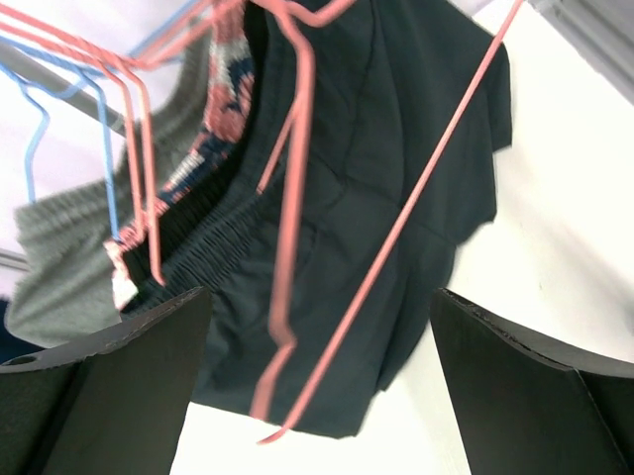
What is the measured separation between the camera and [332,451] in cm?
49.4

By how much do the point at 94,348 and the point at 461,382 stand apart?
0.322 ft

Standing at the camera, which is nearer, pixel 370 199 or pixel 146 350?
pixel 146 350

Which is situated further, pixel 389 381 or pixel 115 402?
pixel 389 381

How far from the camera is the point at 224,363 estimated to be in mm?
331

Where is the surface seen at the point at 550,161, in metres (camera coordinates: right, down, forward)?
(0.271, -0.061, 0.456)

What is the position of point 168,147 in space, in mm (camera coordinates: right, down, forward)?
(-142, -62, 361)

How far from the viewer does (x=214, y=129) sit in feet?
1.098

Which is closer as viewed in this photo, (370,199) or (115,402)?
(115,402)

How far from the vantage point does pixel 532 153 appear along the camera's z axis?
471mm

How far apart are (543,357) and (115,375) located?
3.45 inches

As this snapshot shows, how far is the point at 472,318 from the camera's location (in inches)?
4.19

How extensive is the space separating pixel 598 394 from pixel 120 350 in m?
0.088

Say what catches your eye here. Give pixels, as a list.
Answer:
- empty pink hanger (396,228)

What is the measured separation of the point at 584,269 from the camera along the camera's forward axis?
1.310ft

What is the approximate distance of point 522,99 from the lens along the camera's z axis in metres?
0.500

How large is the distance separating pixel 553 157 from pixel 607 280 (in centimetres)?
15.4

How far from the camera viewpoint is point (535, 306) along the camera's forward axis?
41.5 centimetres
